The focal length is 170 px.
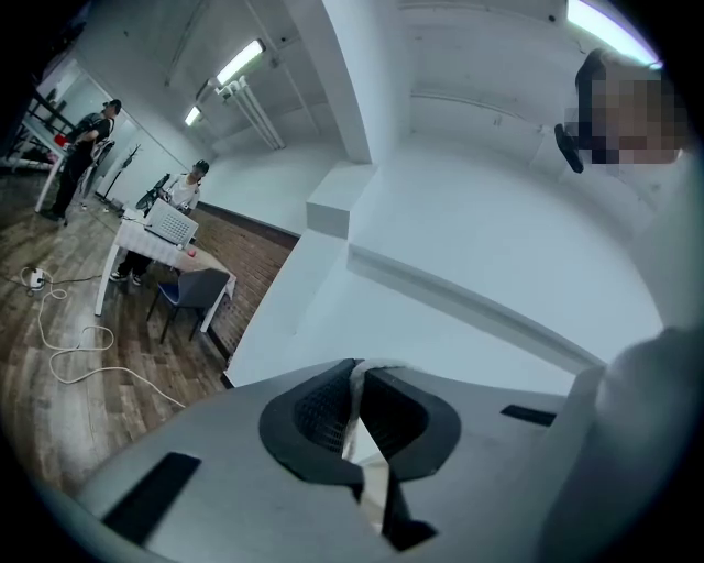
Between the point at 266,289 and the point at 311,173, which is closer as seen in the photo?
the point at 266,289

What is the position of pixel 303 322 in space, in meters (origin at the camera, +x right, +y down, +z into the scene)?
(-0.319, 0.289, 1.069)

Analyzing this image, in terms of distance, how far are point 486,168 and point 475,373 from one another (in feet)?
5.656

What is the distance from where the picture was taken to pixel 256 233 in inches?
72.05

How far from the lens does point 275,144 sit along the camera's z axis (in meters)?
2.239

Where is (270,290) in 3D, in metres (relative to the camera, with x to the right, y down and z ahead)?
(-0.627, 0.088, 1.218)

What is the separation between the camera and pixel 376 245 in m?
1.138

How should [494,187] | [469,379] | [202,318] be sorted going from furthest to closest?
1. [202,318]
2. [494,187]
3. [469,379]

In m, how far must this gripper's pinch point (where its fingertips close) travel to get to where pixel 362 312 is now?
1.074

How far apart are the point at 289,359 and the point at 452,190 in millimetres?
1792

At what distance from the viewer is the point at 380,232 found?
1.167 metres

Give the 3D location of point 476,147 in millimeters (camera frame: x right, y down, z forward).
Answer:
(1339, -1403, 1231)

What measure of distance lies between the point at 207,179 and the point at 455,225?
5.339 m

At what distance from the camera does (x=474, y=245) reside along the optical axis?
0.950 meters

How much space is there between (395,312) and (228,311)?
5.564 feet

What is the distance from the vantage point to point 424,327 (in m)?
1.020

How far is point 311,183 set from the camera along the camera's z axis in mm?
1653

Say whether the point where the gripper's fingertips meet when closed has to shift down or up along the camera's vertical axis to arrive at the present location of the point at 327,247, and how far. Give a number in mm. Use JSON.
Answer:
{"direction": "up", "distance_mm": 287}

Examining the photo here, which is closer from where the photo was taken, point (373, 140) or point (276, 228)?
point (373, 140)

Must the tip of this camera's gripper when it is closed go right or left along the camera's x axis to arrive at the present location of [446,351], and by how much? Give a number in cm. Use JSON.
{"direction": "right", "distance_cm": 60.0}

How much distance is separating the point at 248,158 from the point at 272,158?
0.975 metres

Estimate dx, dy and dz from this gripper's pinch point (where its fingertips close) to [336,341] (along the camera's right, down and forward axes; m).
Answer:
(-0.113, 0.389, 1.031)

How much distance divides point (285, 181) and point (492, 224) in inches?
85.89

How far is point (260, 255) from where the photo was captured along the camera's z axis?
1683 millimetres

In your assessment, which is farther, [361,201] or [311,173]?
[311,173]

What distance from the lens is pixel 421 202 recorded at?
1164mm

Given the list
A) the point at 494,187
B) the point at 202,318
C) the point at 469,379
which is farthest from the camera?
the point at 202,318
